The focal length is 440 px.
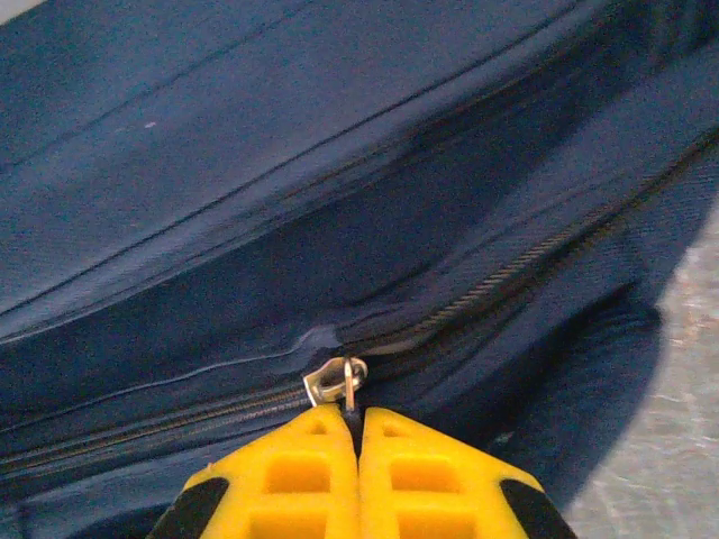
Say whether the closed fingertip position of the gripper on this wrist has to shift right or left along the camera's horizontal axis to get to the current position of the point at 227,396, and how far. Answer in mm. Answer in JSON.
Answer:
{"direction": "left", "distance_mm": 44}

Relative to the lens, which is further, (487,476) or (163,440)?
(163,440)

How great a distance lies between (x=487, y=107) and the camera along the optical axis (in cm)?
12.9

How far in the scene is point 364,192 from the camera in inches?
5.27

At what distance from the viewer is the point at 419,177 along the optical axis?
134 millimetres

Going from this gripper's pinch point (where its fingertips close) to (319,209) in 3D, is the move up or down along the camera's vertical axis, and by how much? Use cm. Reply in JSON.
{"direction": "up", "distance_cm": 5.2}

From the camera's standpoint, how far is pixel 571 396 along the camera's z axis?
0.130 m

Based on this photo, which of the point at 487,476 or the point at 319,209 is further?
the point at 319,209

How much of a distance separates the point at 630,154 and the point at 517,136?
0.110ft

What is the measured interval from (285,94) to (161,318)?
81mm

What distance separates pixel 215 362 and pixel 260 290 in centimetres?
2.8

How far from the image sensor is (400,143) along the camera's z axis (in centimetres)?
12.9

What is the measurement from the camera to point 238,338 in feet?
0.469

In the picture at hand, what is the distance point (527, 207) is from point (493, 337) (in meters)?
0.041

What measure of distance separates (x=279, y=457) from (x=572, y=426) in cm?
9.6

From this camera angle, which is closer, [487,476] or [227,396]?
[487,476]

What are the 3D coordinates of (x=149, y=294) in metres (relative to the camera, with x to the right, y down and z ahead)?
(-0.068, 0.009, 0.139)

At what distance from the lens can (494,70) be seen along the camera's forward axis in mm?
123

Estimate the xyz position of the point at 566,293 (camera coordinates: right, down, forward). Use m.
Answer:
(0.062, 0.009, 0.134)

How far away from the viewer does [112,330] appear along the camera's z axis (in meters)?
0.141

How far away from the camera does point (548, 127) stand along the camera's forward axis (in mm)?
136

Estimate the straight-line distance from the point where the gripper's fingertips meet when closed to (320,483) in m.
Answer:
0.023

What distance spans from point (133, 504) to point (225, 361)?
57 mm

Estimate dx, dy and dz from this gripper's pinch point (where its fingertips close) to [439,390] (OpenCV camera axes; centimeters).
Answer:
(2.3, 0.3, 4.0)

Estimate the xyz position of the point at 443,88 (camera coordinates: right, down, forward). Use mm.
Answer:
(22, -50, 123)
